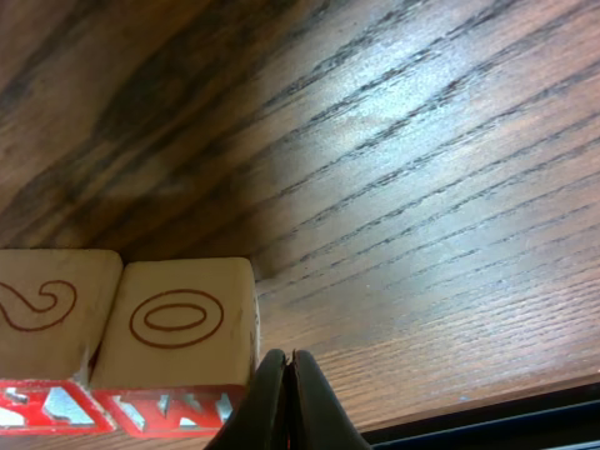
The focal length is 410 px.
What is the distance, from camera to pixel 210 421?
81 millimetres

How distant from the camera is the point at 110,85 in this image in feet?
0.192

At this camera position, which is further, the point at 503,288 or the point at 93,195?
the point at 503,288

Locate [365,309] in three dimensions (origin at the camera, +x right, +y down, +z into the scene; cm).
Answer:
(1.7, 2.2, 10.7)

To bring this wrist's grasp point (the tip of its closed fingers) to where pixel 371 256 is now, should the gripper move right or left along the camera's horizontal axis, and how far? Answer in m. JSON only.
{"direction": "right", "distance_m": 0.019}

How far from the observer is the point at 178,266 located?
0.280 feet

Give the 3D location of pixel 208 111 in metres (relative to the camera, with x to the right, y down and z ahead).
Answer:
(-0.014, -0.018, 0.063)

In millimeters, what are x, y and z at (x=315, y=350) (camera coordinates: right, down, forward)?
(5, 38, 122)

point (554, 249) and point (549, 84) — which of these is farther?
point (554, 249)

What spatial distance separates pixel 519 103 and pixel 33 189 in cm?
8.5

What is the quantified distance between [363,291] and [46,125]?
0.246 ft

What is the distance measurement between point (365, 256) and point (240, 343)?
0.034m

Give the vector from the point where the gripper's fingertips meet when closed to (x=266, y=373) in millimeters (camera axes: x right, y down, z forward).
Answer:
(-3, -5, -16)

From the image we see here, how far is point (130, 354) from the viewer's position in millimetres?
73

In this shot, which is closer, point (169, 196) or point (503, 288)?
point (169, 196)

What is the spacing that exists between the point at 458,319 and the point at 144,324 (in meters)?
0.082

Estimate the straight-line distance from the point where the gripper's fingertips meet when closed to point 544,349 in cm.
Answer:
8.7

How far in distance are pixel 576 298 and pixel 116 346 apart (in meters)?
0.112

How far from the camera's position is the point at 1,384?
0.217 ft

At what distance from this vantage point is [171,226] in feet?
0.264

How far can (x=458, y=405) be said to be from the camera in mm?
162

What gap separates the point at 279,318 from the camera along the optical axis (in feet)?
0.353

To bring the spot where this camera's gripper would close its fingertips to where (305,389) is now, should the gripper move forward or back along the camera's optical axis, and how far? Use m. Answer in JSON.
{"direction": "back", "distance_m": 0.023}

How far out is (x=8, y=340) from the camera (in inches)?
2.73

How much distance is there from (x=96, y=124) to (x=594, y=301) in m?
0.126
